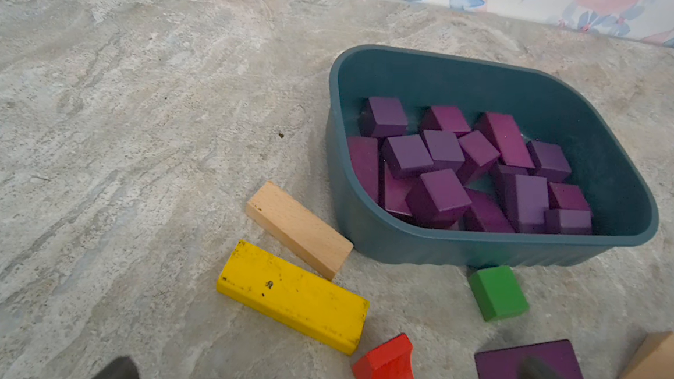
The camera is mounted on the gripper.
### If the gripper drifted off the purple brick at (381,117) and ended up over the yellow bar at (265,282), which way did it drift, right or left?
left

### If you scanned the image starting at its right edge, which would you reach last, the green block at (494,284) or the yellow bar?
the yellow bar

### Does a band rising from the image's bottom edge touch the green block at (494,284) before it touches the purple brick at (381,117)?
yes

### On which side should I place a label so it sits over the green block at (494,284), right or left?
right

